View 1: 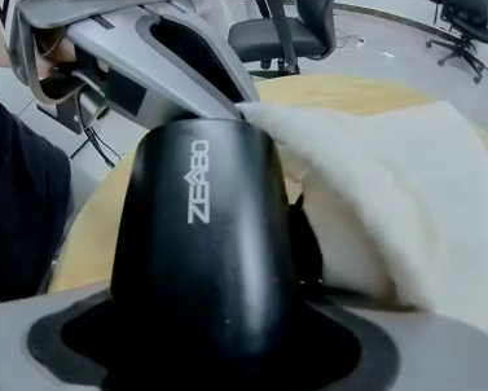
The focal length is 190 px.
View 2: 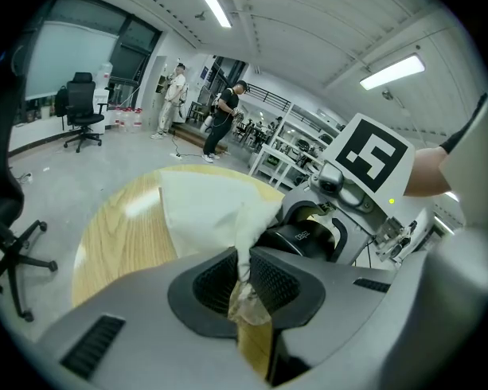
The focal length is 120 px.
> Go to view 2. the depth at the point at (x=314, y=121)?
248.4 centimetres
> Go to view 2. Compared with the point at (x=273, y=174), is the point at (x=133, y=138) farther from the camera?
no
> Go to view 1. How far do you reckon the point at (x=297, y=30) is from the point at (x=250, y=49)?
31.1 centimetres
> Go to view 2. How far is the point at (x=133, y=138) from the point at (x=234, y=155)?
265.1 centimetres
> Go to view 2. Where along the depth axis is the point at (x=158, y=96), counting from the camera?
200.0 centimetres
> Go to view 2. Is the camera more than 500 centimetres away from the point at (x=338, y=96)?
no
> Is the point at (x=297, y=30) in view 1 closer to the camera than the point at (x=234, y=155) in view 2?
yes
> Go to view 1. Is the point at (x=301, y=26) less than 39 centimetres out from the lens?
no
